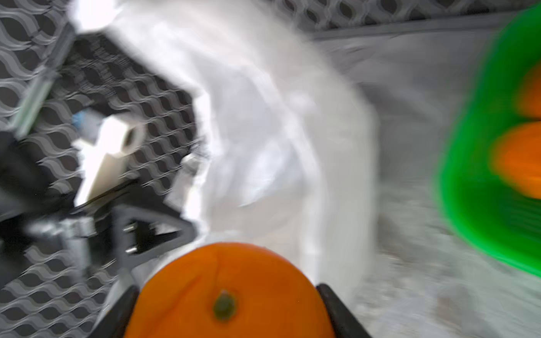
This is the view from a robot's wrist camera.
1. How far does the orange @ (x=227, y=325) lie from the point of view of this shot? I need it in inches. A rough figure will do.
About 3 inches.
2. distance camera the spot at pixel (x=474, y=94)
I need it in inches. A rough figure will do.
About 13 inches.
3. Determine whether the spot at pixel (x=263, y=296) is positioned at a distance of less than 6 inches from the camera.
Yep.
4. Give the depth of the spot at pixel (x=469, y=157) relative to the camera. I need it in inches. A rough figure will do.
About 13 inches.
5. I need to know if the spot at pixel (x=119, y=337) is closer than 1.5 inches to the camera.
Nope.
6. How far does the camera sit from the spot at pixel (x=24, y=246)? I need it in inches. A rough figure will do.
About 9 inches.
7. What's the depth of the spot at pixel (x=129, y=89) in this frame? I need it in inches. A rough figure will do.
About 25 inches.
